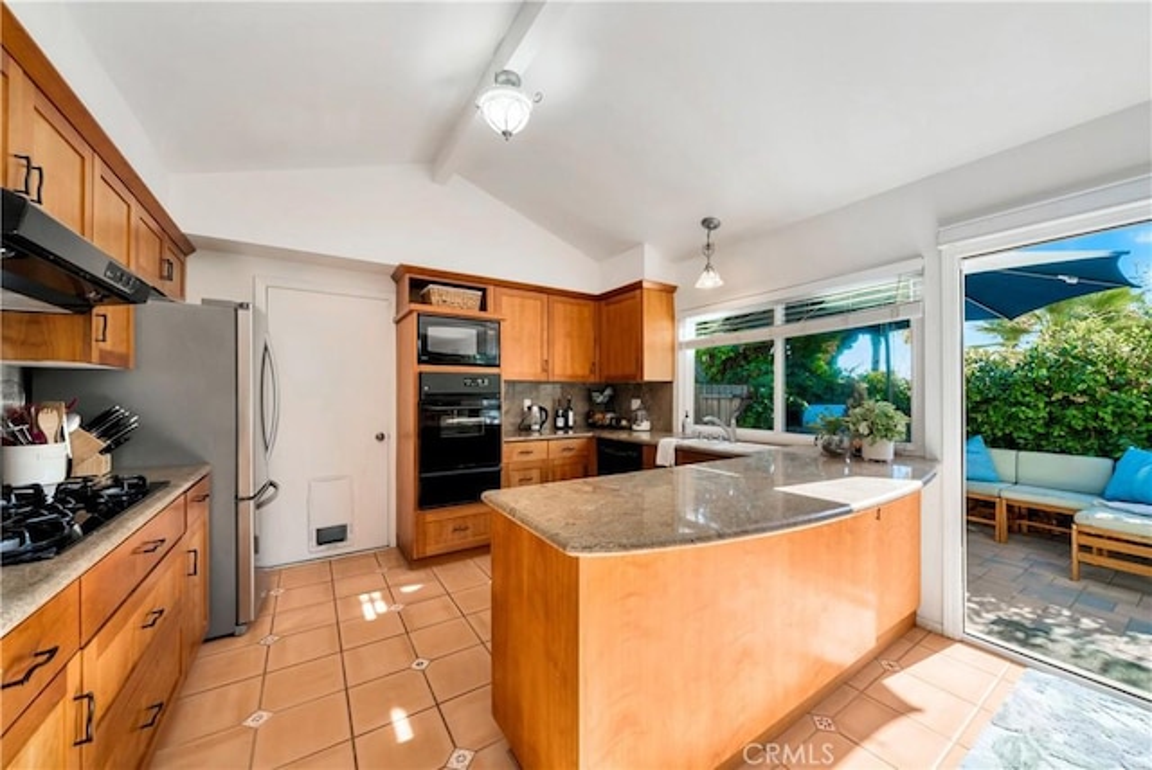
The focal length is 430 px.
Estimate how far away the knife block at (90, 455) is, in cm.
172.8
